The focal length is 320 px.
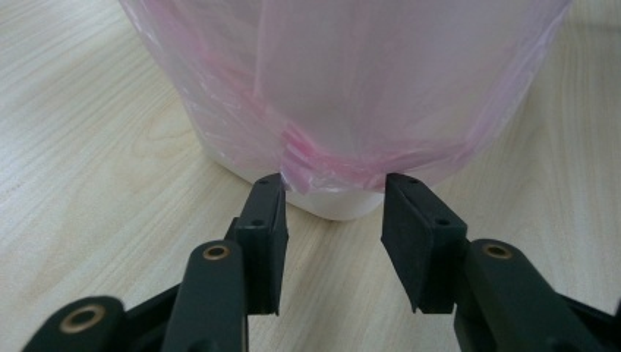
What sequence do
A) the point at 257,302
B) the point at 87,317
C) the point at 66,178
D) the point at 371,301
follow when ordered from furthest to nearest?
the point at 66,178 > the point at 371,301 > the point at 257,302 > the point at 87,317

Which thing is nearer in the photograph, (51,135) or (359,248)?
(359,248)

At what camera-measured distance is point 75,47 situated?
0.713ft

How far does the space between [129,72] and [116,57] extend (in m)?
0.020

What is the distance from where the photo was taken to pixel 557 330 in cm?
4.9

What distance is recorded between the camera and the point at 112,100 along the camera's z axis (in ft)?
0.626

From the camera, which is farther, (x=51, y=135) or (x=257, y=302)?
(x=51, y=135)

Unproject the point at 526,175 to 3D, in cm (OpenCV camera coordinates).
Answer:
(12.1, -0.1, 17.6)

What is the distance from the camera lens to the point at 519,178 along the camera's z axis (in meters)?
0.175

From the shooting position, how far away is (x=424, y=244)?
75 mm

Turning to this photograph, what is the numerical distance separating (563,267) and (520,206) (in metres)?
0.033

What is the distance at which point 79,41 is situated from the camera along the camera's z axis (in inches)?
8.70

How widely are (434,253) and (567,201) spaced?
0.144 m

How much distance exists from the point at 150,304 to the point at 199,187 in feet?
0.330

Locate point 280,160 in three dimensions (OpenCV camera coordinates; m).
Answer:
(-0.011, -0.006, 0.112)

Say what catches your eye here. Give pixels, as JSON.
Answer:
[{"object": "bag", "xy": [344, 88]}]

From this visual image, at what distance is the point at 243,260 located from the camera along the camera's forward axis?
0.074 meters

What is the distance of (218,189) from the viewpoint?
160 mm
